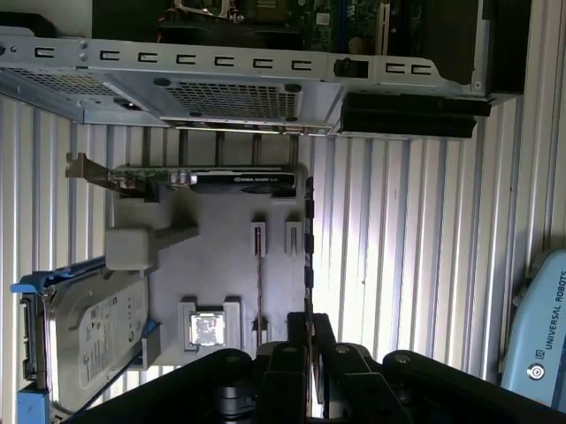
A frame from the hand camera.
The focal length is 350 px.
Query: Looking at the square silver processor at 207,324, how wide is it in centimeters? Roughly is fine. Say it as you would aloud.
Result: Four centimetres
